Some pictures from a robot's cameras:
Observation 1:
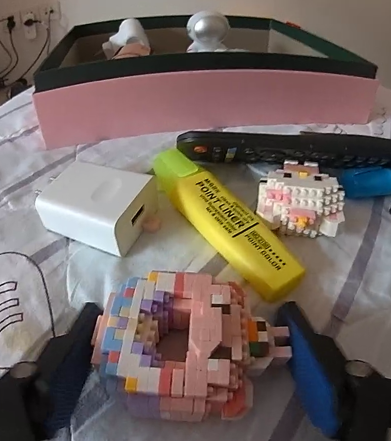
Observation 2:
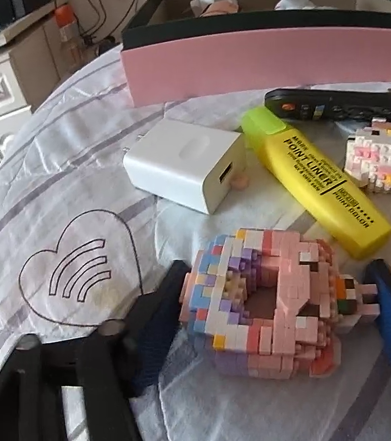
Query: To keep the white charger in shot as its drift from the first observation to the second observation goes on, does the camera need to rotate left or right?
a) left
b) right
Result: b
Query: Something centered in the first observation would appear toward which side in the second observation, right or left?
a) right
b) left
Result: a
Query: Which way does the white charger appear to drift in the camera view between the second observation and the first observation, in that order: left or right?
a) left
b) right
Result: a
